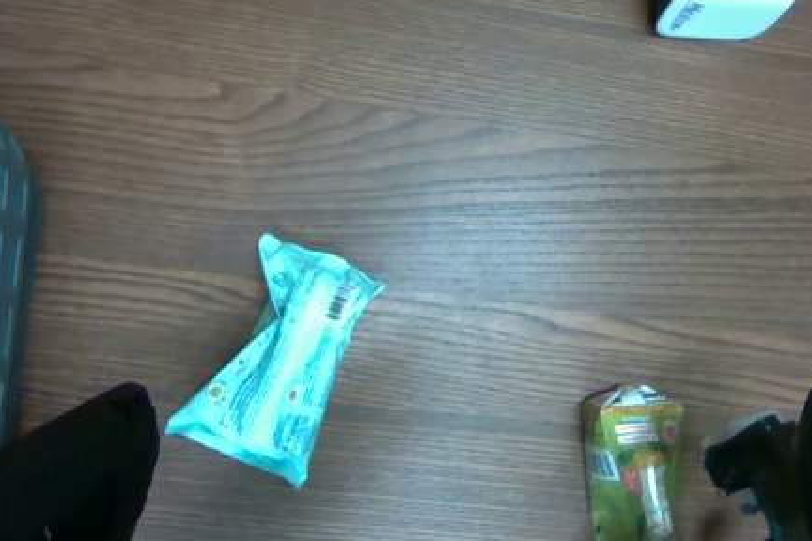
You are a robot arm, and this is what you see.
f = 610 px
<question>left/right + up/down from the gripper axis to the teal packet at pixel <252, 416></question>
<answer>left by 4.6 in, down by 7.1 in</answer>
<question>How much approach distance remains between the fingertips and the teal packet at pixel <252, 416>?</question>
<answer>7.0 in</answer>
